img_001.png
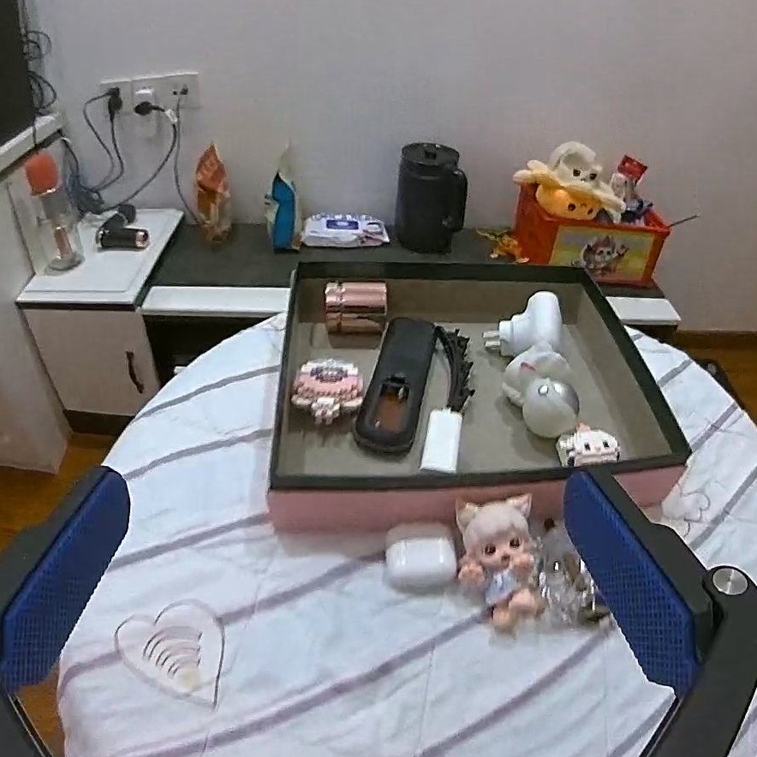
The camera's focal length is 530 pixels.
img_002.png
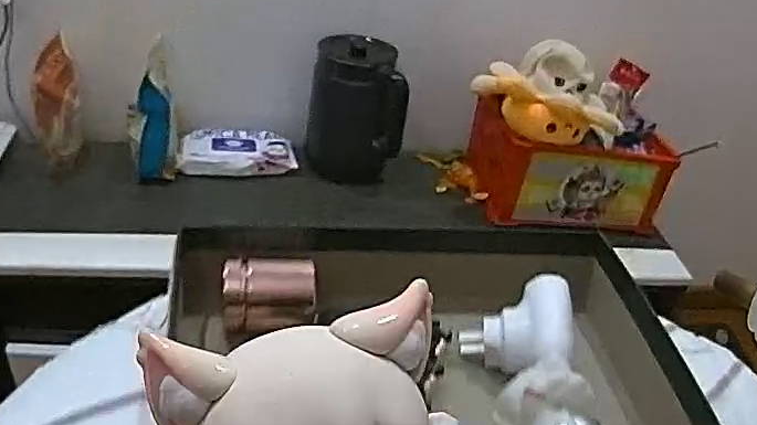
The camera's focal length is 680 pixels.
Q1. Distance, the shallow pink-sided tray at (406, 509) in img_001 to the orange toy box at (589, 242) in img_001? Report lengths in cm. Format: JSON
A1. {"estimate_cm": 95.0}

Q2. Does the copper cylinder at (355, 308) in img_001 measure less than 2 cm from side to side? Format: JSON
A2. {"estimate": false}

